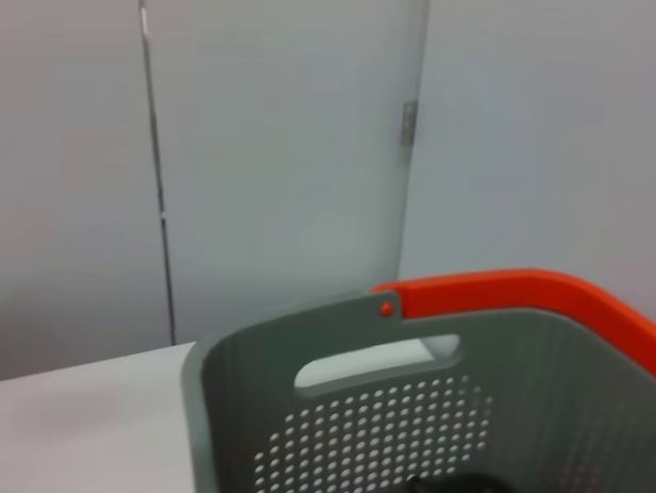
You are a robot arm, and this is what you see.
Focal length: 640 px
- Along the viewing direction, how far away is pixel (132,264) (millimetres)?
- 667 millimetres
- How far into the scene is pixel (503,461), counting from the camera (millimetres)?
- 471 millimetres
- Can you tell how far pixel (644,9) is from the camera (millimetres)?
- 391 millimetres
- Let me know how far beyond pixel (633,122) pixel (242,47) sits along the viewing direction. Measure in millimetres.
- 170 millimetres
- Tell me the distance from the camera to pixel (117,190). Measure in millimetres.
- 626 millimetres
- what is distance of pixel (115,215) to the camera
Measure in millimetres.
- 638 millimetres
- Next, the distance between pixel (242,47) and pixel (503,461). Measure in millimetres.
- 409 millimetres
